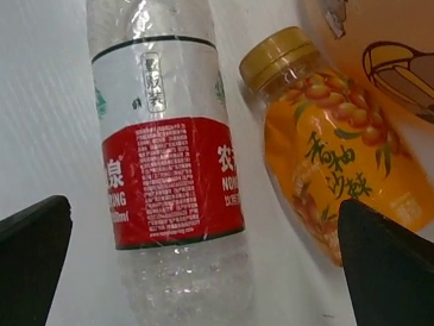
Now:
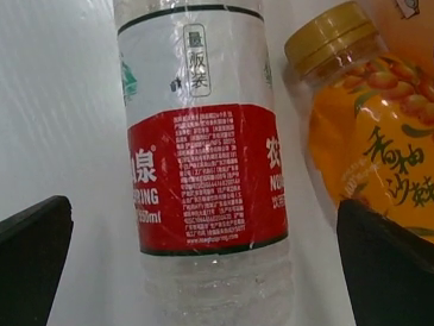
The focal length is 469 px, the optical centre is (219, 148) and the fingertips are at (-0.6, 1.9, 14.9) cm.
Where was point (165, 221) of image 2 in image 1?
[132, 219]
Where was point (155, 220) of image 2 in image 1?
[124, 219]
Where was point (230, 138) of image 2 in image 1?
[183, 146]
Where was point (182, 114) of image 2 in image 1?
[143, 127]
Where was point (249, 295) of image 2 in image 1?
[206, 281]
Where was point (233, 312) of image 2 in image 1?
[194, 296]
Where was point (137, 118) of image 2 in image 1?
[107, 133]
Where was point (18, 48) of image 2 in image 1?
[12, 81]
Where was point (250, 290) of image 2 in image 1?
[207, 277]
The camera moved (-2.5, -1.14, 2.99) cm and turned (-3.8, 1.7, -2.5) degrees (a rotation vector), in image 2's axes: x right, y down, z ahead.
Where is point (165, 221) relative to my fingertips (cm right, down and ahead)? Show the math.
Same point in image 1: (132, 219)
Lens distortion: small
Corrected for the turn = (132, 219) rotated by (3.8, -1.7, 2.5) degrees = (116, 184)
Disparity in x = 116 - 165 = -49 px
Pixels from centre = 116 - 219 = -103 px
Depth = (focal length * move right - pixels from centre * move ahead) / disparity = (469 * (-2.5) - (-103) * 2.99) / (-49) = (-1172.5 - (-307.97)) / (-49) = -864.53 / (-49) = 17.6 cm
Right of the camera = (x - centre x) * depth / focal length = (165 - 219) * 17.6 / 469 = -2.0 cm
Down from the camera = (y - centre y) * depth / focal length = (221 - 148) * 17.6 / 469 = 2.7 cm
Offset = (right, down, depth) - fingertips = (-2.0, 2.7, 17.6) - (-0.6, 1.9, 14.9) = (-1.4, 0.8, 2.7) cm
Between the fingers? no
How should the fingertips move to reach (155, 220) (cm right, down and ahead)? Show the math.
Same point in image 1: (124, 219)
Lens distortion: small
Corrected for the turn = (124, 219) rotated by (3.8, -1.7, 2.5) degrees = (108, 183)
Disparity in x = 108 - 155 = -47 px
Pixels from centre = 108 - 219 = -111 px
Depth = (focal length * move right - pixels from centre * move ahead) / disparity = (469 * (-2.5) - (-111) * 2.99) / (-47) = (-1172.5 - (-331.89)) / (-47) = -840.61 / (-47) = 17.9 cm
Right of the camera = (x - centre x) * depth / focal length = (155 - 219) * 17.9 / 469 = -2.4 cm
Down from the camera = (y - centre y) * depth / focal length = (220 - 148) * 17.9 / 469 = 2.7 cm
Offset = (right, down, depth) - fingertips = (-2.4, 2.7, 17.9) - (-0.6, 1.9, 14.9) = (-1.8, 0.8, 3.0) cm
Between the fingers? no
